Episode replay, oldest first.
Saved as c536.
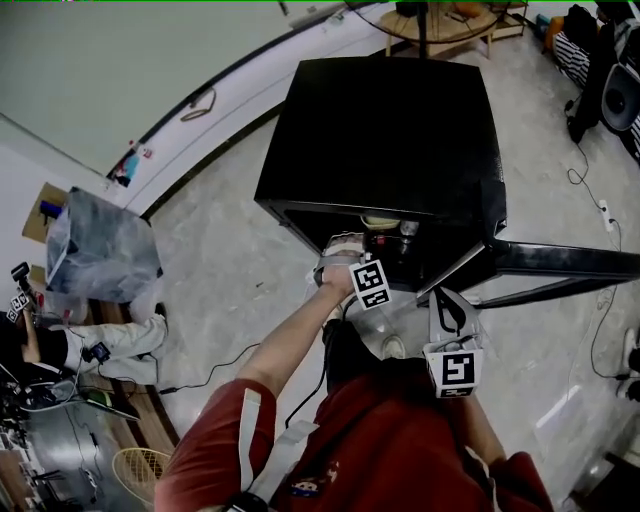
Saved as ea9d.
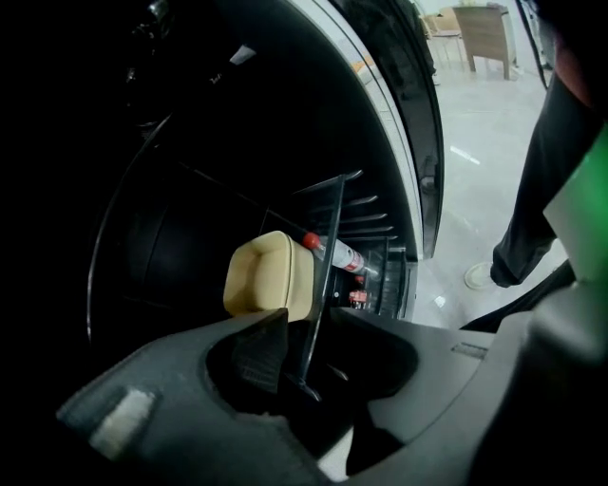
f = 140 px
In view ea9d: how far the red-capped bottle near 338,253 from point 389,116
11.1 in

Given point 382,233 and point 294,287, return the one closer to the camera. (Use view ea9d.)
Point 294,287

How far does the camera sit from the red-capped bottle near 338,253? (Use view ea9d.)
13.4 in

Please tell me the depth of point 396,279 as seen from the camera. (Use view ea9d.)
21.9 in

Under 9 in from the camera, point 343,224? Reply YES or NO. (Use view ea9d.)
NO

